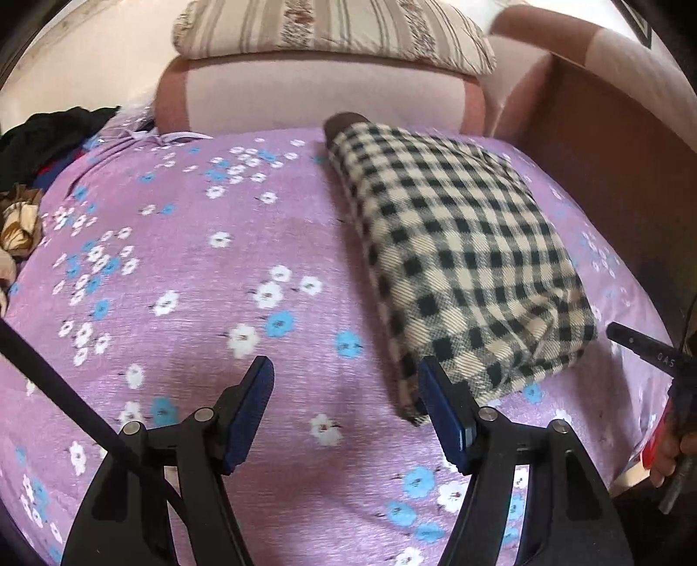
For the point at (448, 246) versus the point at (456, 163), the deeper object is the point at (456, 163).
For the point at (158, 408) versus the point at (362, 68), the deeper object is the point at (362, 68).
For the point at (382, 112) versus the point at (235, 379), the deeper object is the point at (382, 112).
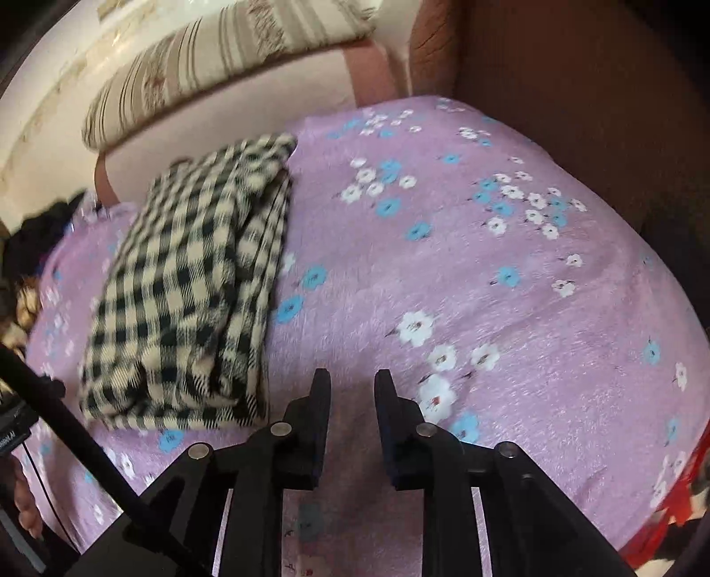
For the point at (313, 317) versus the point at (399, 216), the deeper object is the point at (399, 216).
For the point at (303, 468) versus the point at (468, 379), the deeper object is the point at (468, 379).
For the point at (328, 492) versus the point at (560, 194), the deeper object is the point at (560, 194).
